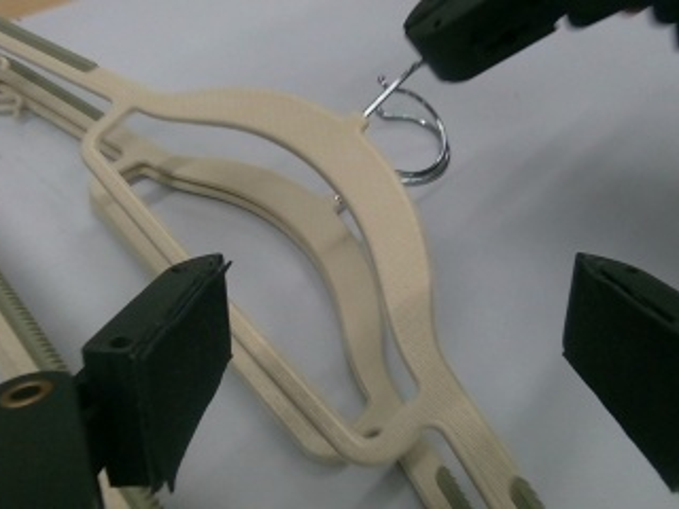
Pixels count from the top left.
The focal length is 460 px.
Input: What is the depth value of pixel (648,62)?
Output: 0.286 meters
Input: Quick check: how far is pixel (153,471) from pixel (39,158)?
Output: 0.197 meters
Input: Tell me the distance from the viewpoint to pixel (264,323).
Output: 0.176 meters
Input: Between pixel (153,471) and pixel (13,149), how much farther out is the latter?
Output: 0.146 meters
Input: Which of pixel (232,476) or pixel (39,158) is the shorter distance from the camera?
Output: Pixel (232,476)
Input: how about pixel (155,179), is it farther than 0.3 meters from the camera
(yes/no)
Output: No
